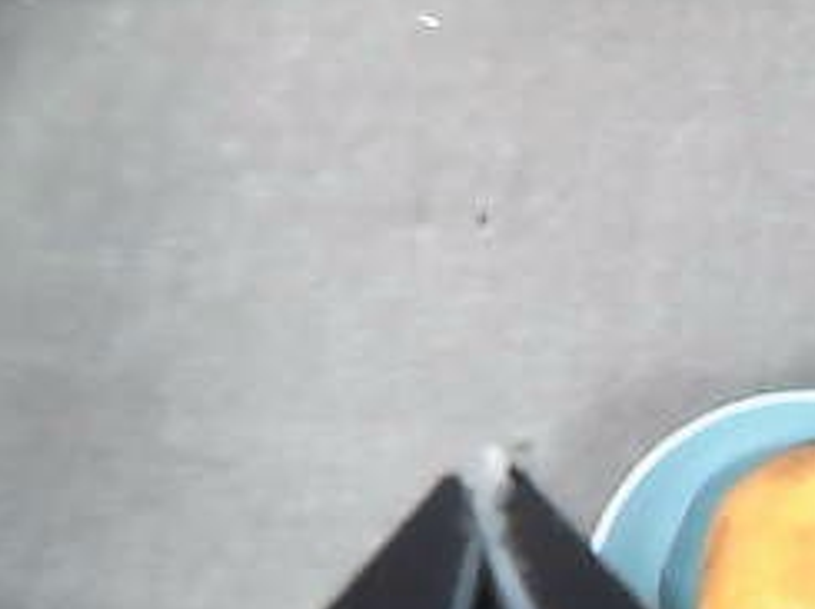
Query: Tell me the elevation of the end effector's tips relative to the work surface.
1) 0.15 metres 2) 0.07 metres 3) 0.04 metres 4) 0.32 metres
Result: 4) 0.32 metres
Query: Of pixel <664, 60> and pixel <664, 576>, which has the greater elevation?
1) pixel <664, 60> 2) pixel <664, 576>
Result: 2) pixel <664, 576>
